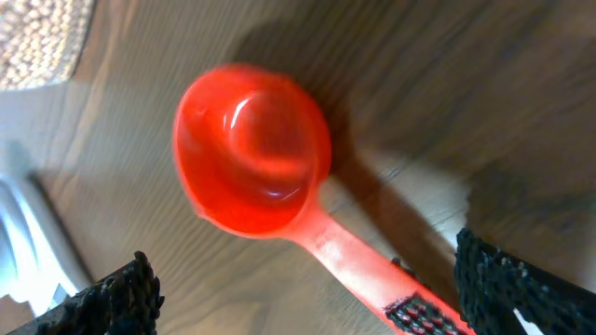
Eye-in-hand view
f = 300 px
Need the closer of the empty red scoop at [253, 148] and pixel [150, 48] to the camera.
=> the empty red scoop at [253, 148]
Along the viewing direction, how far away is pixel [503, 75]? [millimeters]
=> 89 millimeters
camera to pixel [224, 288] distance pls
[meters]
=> 0.187 meters
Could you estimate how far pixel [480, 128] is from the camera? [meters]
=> 0.095 meters
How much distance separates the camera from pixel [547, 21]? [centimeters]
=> 8.1 centimeters
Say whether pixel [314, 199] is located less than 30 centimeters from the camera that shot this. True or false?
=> true
